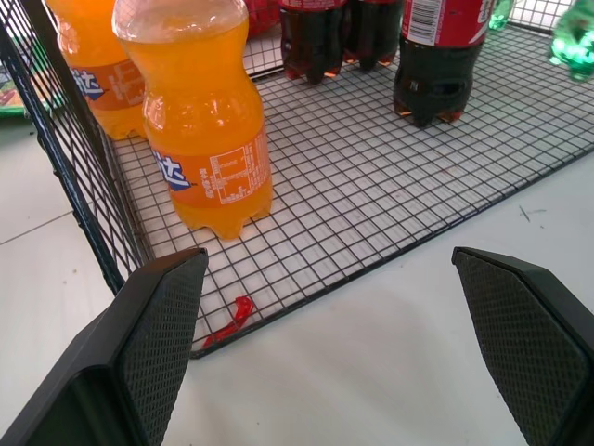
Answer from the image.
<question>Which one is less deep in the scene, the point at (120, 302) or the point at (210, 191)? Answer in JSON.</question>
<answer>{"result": "point at (120, 302)"}</answer>
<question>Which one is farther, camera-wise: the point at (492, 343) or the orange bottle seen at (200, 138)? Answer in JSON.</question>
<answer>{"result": "orange bottle seen at (200, 138)"}</answer>
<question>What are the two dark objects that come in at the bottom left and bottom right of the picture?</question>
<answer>The gripper's fingers</answer>
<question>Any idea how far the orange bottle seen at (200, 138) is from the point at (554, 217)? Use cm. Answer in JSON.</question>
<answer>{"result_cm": 21.4}</answer>
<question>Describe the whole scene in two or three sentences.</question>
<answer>Several plastic bottles of soft drink stand in a black wire mesh basket or rack on a white surface. Some hold an orange drink, others a dark one, and there is some green at the upper right. Two dark gripper fingers reach in from the bottom corners of the picture.</answer>
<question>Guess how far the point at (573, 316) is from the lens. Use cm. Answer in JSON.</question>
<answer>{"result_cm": 6.5}</answer>
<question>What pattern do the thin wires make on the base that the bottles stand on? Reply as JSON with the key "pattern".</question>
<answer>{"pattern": "grid"}</answer>
